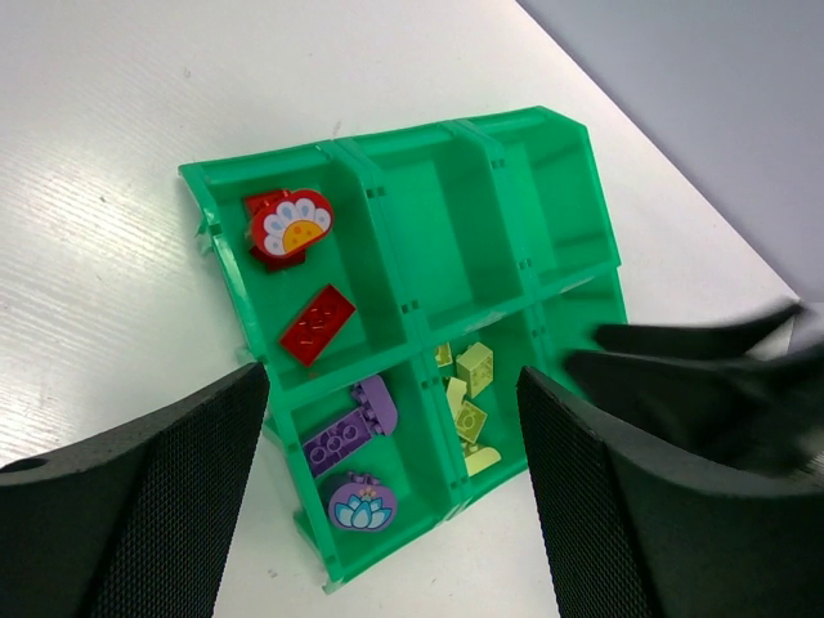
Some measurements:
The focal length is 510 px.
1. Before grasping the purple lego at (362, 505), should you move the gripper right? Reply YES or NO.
NO.
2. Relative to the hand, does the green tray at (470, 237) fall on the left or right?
Right.
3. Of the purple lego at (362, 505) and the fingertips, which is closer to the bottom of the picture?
The purple lego at (362, 505).
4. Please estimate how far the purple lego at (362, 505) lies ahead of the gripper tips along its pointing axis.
About 0.060 meters.
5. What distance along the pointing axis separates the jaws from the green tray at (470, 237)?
About 0.276 meters.
